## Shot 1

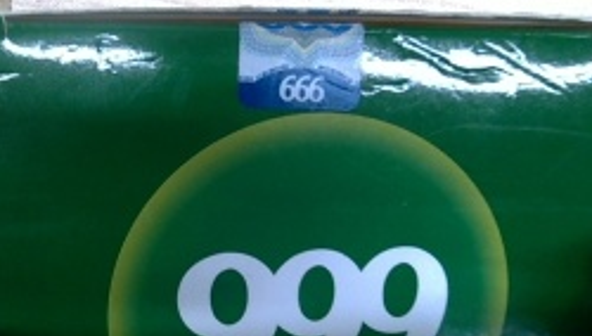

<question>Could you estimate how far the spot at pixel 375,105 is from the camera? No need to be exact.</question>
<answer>61 millimetres</answer>
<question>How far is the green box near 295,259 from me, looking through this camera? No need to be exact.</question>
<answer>62 millimetres</answer>
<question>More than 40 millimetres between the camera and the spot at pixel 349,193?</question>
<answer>yep</answer>
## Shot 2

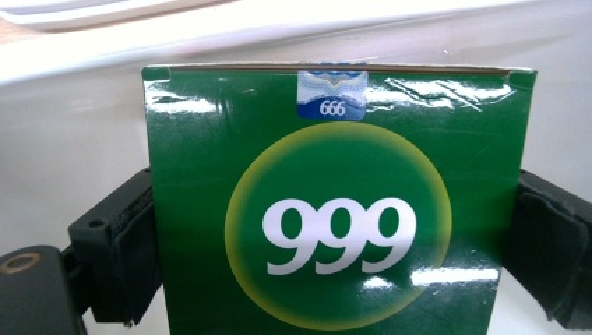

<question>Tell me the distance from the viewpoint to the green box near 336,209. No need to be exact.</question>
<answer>71 millimetres</answer>
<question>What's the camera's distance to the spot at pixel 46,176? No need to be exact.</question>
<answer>201 millimetres</answer>
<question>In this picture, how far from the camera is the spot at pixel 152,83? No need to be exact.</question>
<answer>64 millimetres</answer>
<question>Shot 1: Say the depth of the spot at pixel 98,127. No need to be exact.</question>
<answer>55 millimetres</answer>
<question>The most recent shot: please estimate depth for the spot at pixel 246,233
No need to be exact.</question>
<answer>72 millimetres</answer>
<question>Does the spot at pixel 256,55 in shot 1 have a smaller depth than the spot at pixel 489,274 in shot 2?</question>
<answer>yep</answer>
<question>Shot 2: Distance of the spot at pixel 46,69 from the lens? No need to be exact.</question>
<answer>183 millimetres</answer>
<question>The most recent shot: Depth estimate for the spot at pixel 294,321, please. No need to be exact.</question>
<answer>77 millimetres</answer>
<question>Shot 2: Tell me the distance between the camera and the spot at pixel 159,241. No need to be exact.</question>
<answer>73 millimetres</answer>
